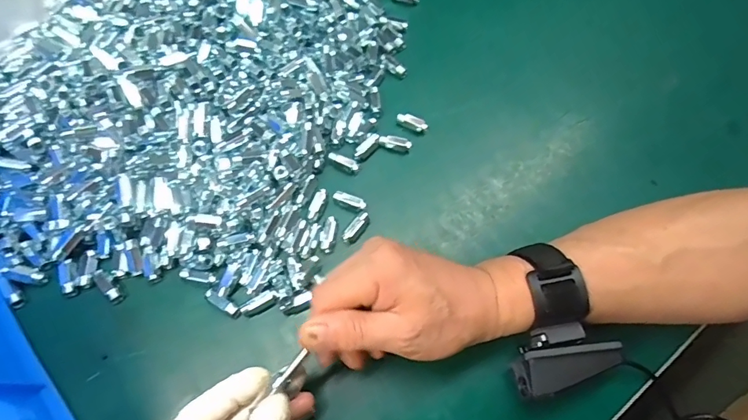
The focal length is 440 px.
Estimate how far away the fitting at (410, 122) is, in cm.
39.5
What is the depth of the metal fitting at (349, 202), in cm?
36.3
